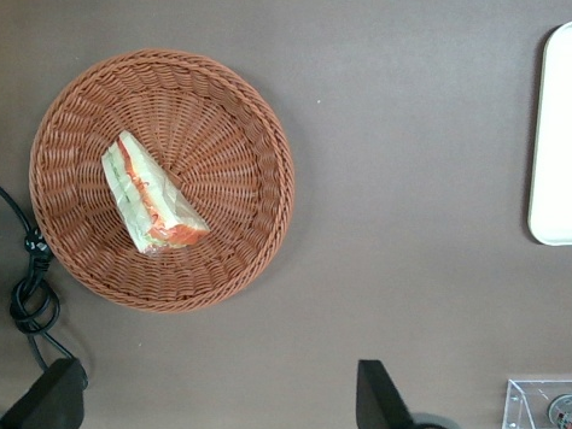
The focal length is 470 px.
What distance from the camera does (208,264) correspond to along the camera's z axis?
22.50 inches

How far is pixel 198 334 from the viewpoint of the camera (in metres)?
0.607

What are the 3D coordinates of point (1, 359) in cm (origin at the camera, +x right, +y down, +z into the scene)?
(-37.7, 19.3, 59.4)

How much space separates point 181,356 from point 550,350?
49.3 cm

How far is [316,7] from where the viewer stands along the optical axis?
537 millimetres

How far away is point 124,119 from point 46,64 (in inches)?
4.46

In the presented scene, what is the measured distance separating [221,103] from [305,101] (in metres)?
0.100

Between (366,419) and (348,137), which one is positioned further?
(348,137)

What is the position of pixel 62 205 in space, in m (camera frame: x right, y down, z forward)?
(-0.260, -0.010, 0.526)

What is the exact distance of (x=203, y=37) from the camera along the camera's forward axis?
53.5 cm

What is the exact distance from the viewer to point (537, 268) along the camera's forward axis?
0.618 meters

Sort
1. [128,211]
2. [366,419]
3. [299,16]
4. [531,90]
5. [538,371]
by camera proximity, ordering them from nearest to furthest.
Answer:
[366,419], [128,211], [299,16], [531,90], [538,371]

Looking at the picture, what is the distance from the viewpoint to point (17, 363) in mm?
597

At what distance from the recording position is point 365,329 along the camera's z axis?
24.43 inches

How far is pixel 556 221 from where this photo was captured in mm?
603

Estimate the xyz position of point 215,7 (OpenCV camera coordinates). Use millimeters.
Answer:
(-81, -236, 530)

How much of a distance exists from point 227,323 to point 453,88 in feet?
1.319

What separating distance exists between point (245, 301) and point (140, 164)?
226 mm

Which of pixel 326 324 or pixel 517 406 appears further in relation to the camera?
pixel 517 406

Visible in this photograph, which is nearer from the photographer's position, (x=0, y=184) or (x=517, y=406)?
(x=0, y=184)

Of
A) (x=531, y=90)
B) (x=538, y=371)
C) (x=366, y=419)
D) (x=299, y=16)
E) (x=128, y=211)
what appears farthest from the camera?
(x=538, y=371)

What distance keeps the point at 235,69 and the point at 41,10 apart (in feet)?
0.757

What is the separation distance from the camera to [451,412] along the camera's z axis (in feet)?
2.146
